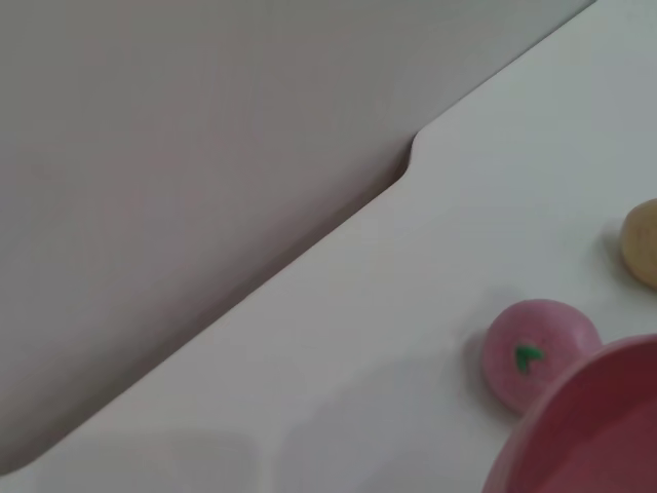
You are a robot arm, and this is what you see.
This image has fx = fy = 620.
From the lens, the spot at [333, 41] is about 34.6cm away.
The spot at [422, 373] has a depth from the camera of 36.6cm.
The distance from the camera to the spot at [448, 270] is 41.4cm.
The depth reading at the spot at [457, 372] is 36.8cm.
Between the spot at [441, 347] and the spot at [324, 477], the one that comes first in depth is the spot at [324, 477].
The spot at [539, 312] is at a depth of 34.4cm.
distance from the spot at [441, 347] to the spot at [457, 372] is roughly 1.7cm
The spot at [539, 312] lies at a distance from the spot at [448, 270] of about 8.1cm.
